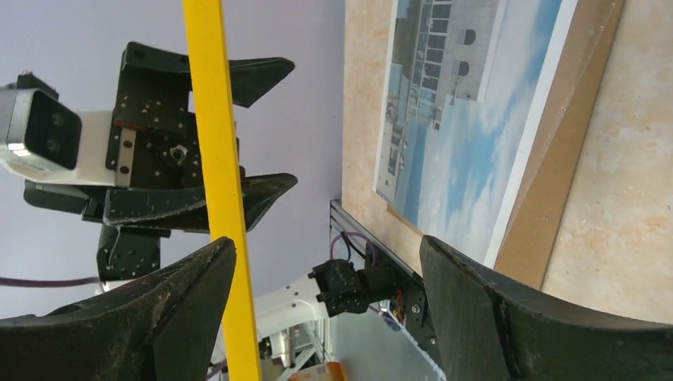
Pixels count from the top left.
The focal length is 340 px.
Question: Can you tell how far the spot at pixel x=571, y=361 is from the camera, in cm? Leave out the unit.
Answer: 5.5

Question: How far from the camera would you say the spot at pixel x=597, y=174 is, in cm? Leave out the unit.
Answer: 29.2

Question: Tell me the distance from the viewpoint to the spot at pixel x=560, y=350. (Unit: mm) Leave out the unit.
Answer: 58

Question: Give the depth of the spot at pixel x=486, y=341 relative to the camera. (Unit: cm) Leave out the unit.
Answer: 8.6

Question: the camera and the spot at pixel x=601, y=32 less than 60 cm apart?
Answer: yes

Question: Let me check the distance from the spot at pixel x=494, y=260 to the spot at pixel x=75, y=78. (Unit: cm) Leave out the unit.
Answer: 73.8

